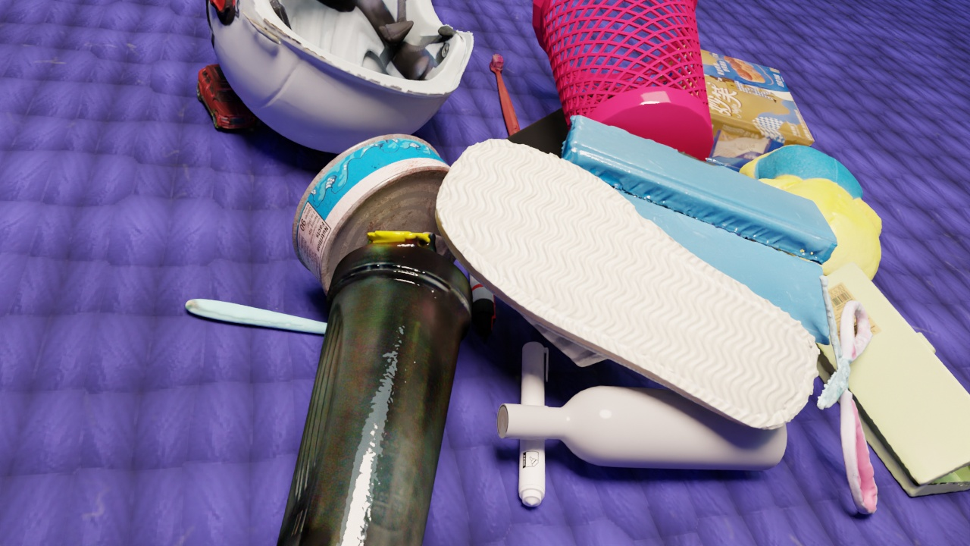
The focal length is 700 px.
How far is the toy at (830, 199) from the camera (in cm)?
72.4
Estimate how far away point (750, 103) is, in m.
0.86
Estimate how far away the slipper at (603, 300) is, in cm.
46.2
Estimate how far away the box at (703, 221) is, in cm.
55.6
